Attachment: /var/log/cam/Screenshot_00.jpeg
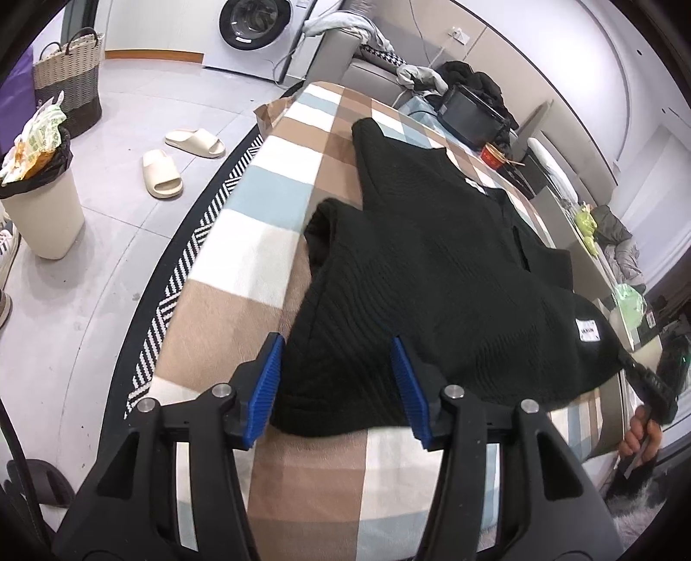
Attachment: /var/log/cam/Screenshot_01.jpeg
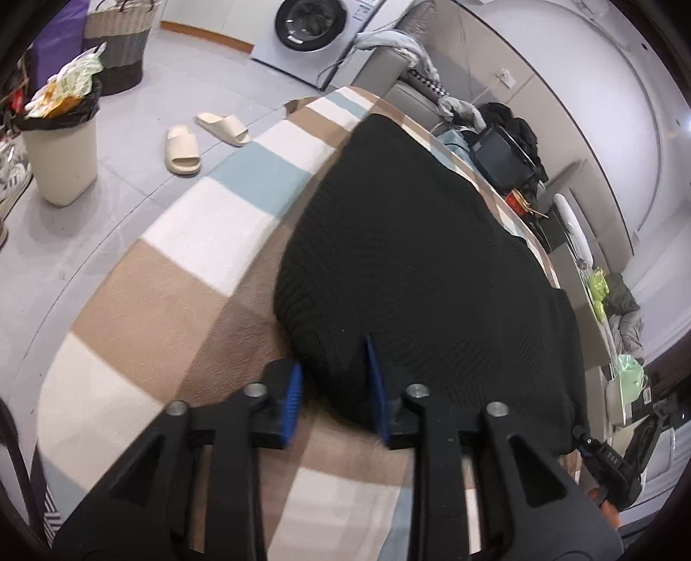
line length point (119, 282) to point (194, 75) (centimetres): 177.1
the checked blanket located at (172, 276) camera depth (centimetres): 12.7
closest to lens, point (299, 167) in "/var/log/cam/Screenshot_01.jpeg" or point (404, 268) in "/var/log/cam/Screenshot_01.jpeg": point (404, 268) in "/var/log/cam/Screenshot_01.jpeg"
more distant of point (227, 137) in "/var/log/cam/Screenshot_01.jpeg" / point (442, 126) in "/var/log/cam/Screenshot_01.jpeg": point (442, 126) in "/var/log/cam/Screenshot_01.jpeg"
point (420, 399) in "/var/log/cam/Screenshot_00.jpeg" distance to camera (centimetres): 7.4
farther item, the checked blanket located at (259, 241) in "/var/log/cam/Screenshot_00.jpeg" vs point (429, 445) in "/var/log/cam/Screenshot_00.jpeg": checked blanket located at (259, 241) in "/var/log/cam/Screenshot_00.jpeg"
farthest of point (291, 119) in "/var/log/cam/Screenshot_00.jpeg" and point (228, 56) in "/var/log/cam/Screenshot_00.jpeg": point (228, 56) in "/var/log/cam/Screenshot_00.jpeg"
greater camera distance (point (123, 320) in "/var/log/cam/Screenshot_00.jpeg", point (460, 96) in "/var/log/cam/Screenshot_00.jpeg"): point (460, 96) in "/var/log/cam/Screenshot_00.jpeg"
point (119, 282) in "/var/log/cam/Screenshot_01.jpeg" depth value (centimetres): 10.8
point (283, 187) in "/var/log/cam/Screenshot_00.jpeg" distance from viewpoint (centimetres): 24.3
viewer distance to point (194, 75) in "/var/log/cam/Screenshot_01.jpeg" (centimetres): 112.7
